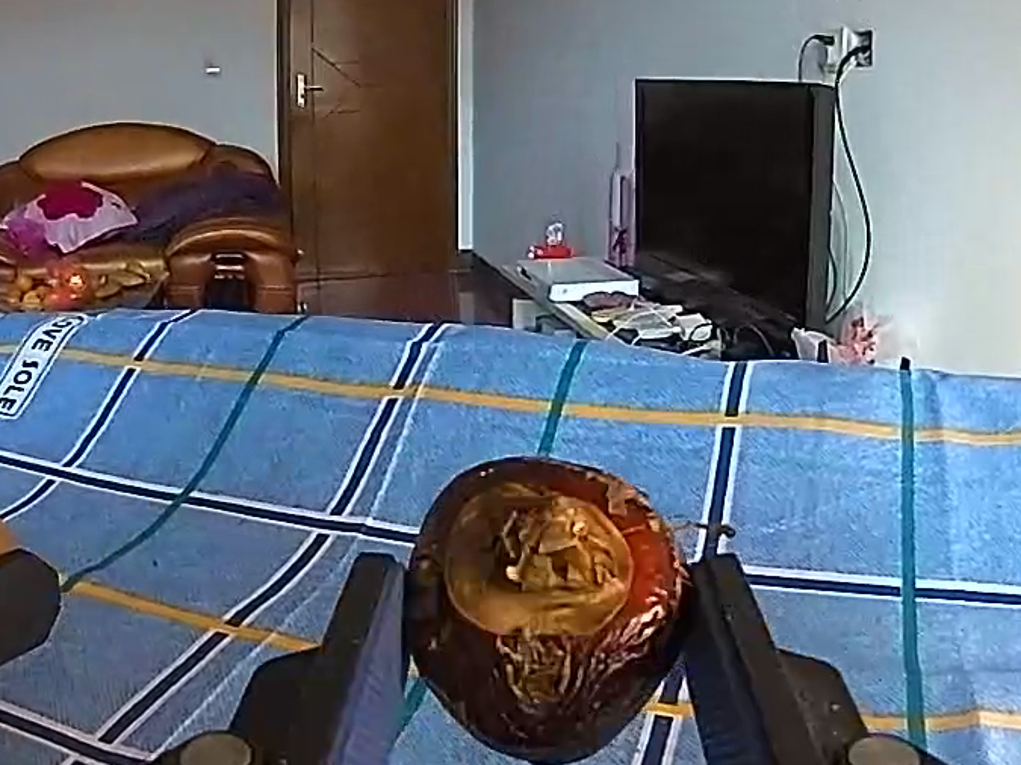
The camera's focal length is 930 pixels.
**How much jaw opening does the dark fruit seen at (540, 605) require?**
approximately 3.5 cm

